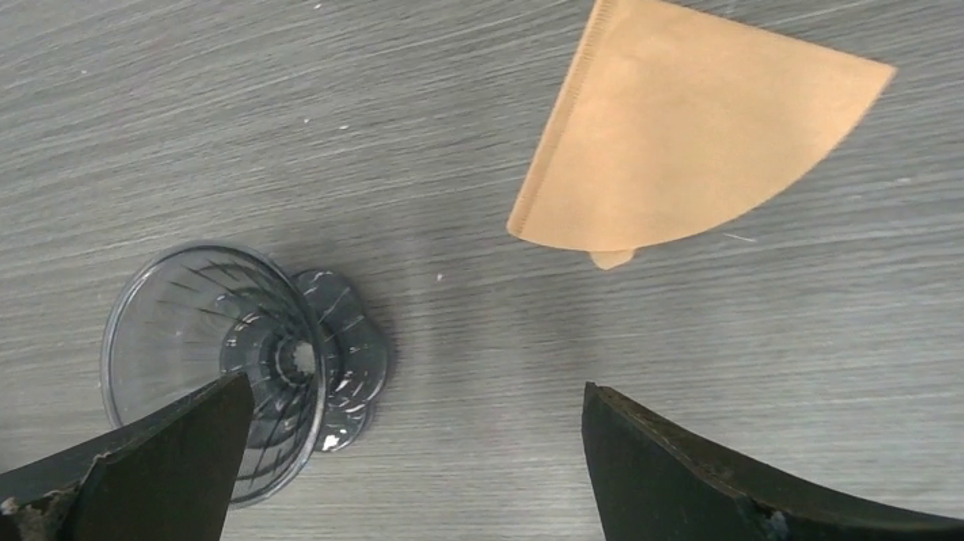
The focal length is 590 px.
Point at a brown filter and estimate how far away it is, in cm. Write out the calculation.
Position in the image: (707, 105)
Edge pixels: (558, 98), (791, 183)
Span in the image = √((791 − 558)² + (183 − 98)²) = 248 px
Actual span ≈ 10.3 cm
Depth = focal length × actual span / span in the image = 590 × 10.3 / 248 = 24.5 cm
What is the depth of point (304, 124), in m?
0.301
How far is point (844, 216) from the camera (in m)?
0.231
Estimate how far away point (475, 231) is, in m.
0.276
